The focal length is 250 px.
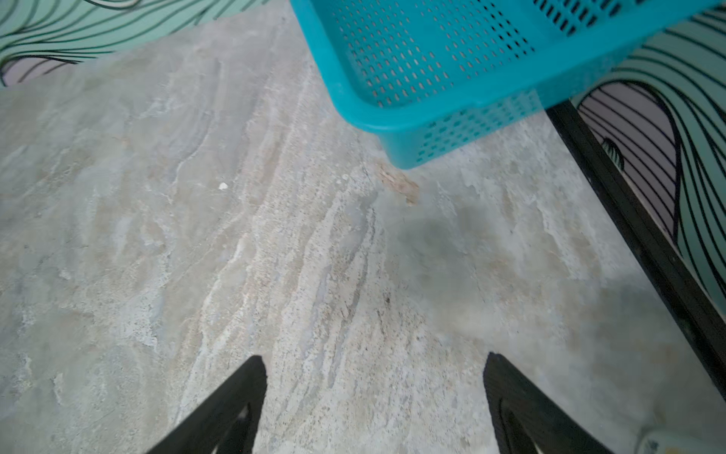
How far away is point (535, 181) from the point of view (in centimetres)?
21.5

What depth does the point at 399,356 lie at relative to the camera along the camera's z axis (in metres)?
0.18

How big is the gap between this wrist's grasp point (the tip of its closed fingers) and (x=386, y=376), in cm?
10.0

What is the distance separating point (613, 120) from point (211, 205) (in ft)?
1.32

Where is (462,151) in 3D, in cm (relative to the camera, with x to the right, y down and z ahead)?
(8.1, -6.1, 23.2)

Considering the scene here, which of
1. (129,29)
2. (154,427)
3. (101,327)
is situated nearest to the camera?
(154,427)

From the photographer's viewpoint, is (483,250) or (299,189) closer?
(483,250)

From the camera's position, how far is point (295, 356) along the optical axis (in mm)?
191

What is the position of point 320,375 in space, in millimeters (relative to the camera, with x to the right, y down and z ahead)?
(-38, 103, 185)

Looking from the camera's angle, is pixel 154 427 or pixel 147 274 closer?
pixel 154 427

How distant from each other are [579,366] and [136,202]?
40.1 centimetres

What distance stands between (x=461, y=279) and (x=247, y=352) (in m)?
0.17

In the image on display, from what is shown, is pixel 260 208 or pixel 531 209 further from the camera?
pixel 260 208

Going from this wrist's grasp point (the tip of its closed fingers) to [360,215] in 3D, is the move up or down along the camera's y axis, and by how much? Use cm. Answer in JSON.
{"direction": "up", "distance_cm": 5.7}

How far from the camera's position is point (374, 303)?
0.20m

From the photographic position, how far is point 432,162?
0.23 m

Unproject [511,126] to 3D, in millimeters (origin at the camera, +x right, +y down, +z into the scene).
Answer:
(127, -83, 235)

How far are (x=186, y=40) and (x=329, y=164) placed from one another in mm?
283

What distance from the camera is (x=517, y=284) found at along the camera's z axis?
0.624 feet

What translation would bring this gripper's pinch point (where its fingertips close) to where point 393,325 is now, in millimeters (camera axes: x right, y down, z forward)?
(17, 21, 96)

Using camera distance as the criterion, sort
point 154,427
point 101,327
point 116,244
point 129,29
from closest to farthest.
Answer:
1. point 154,427
2. point 101,327
3. point 116,244
4. point 129,29

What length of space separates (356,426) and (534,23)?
1.233ft

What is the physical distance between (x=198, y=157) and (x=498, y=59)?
0.32m

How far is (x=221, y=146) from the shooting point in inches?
10.53

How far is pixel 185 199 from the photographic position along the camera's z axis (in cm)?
25.1

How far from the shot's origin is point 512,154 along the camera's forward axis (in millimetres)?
226

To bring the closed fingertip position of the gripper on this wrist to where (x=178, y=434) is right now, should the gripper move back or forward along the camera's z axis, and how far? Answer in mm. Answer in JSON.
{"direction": "back", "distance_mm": 35}
